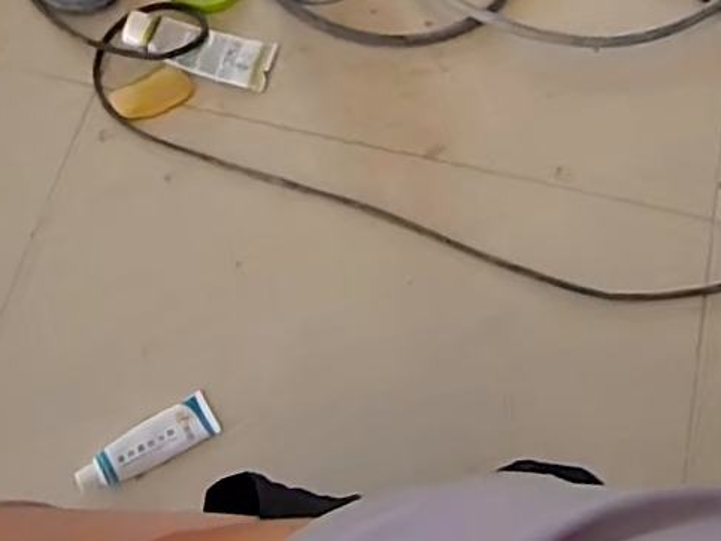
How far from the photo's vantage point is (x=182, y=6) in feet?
3.732

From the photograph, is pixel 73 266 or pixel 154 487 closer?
pixel 154 487

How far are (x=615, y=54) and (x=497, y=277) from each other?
0.363 meters

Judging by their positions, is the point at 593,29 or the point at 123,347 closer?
the point at 123,347

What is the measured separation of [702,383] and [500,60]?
471mm

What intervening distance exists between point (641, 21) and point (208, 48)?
57.3 cm

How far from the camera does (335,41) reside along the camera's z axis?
113.5 cm

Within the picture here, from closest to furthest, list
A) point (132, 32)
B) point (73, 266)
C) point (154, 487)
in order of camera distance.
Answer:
point (154, 487), point (73, 266), point (132, 32)

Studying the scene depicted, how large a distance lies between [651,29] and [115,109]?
709mm

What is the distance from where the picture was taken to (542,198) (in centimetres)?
104.0

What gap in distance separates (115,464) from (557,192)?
602 millimetres

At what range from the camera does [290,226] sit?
1052mm

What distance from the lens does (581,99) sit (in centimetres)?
109.3

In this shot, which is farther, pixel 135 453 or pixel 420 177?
pixel 420 177

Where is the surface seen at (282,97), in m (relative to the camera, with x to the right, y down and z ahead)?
(-0.101, -0.225, 1.110)

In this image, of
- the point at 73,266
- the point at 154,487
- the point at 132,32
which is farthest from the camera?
the point at 132,32

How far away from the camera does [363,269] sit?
3.321 ft

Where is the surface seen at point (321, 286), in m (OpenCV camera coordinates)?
(-0.046, 0.019, 1.011)

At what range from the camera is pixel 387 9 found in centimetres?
114.5

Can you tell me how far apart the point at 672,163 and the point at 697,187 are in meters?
0.042

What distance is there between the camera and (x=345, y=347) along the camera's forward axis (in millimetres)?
967

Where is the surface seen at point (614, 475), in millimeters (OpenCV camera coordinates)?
(268, 217, 906)

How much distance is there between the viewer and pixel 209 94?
1.105 metres
